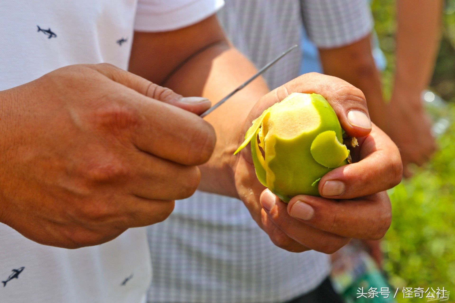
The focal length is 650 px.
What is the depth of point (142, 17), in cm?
47.1
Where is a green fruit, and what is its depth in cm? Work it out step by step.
Location: (296, 144)
Endpoints: (271, 191), (321, 96)
Size in the image = √((321 − 271)² + (191 − 96)²) = 107 px
True size ≈ 6.4 cm
Distance = focal length × true size / size in the image = 650 × 6.4 / 107 = 38.9 cm
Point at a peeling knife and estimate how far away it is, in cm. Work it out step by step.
Location: (247, 82)
Endpoints: (201, 116), (295, 44)
Size in the image = √((295 − 201)² + (116 − 44)²) = 118 px
True size ≈ 7.7 cm
Distance = focal length × true size / size in the image = 650 × 7.7 / 118 = 42.4 cm
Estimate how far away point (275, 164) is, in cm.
38.7
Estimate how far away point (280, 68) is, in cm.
63.5
